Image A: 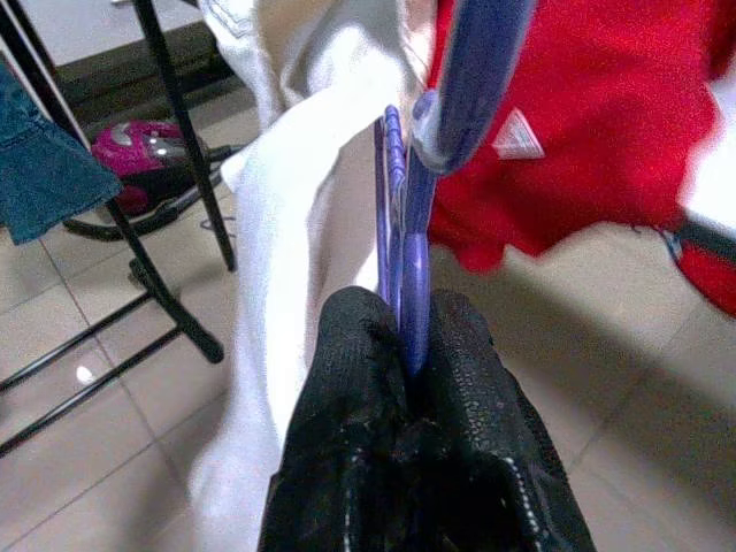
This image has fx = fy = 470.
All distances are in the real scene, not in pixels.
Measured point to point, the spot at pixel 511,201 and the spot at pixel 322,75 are 14.2 centimetres apart.
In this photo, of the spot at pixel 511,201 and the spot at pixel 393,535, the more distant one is the spot at pixel 511,201.
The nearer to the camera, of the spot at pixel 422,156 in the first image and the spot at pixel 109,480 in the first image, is the spot at pixel 422,156 in the first image.
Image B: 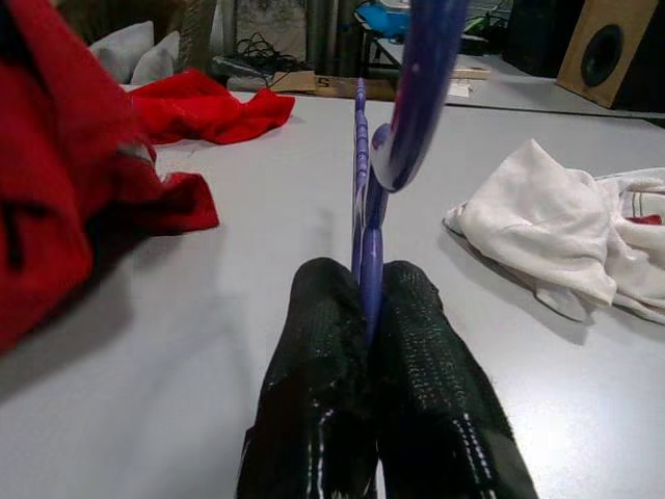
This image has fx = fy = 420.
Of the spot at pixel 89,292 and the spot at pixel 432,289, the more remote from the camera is the spot at pixel 89,292.
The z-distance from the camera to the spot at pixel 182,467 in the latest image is 18.2 centimetres.
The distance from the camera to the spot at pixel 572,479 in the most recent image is 19.4 centimetres.
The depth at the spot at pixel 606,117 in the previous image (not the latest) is 20.5 centimetres.
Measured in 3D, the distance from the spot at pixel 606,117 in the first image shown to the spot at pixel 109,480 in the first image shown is 95.1 centimetres.
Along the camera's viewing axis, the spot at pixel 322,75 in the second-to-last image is 28.9 centimetres out.
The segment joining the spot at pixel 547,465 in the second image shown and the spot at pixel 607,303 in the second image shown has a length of 13.1 centimetres.
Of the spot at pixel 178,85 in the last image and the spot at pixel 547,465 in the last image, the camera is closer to the spot at pixel 547,465 in the last image.
